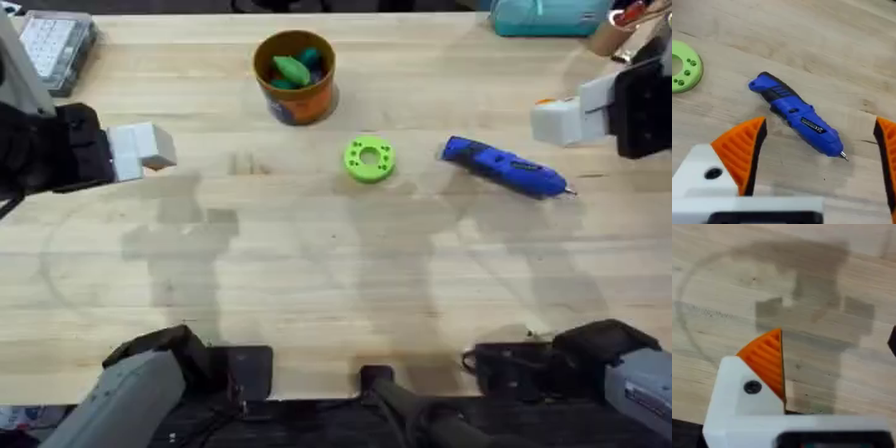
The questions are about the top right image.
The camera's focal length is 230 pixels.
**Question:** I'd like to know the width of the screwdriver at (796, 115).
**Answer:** The screwdriver at (796, 115): about 0.053 meters.

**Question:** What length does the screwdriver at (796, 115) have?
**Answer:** It measures roughly 0.223 meters.

